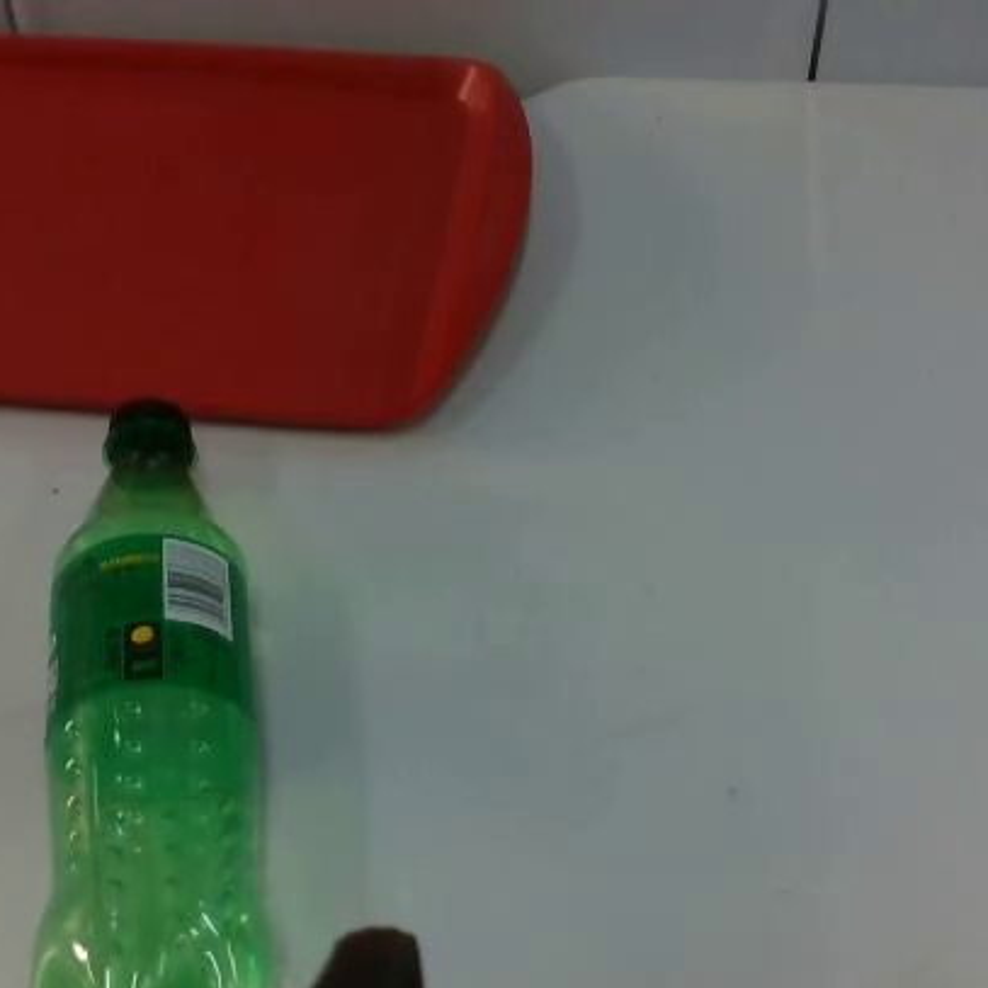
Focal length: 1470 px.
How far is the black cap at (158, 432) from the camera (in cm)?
51.5
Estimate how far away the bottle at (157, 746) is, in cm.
41.8
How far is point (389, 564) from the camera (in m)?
0.53
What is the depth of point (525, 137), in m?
0.67
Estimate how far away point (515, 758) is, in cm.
47.6
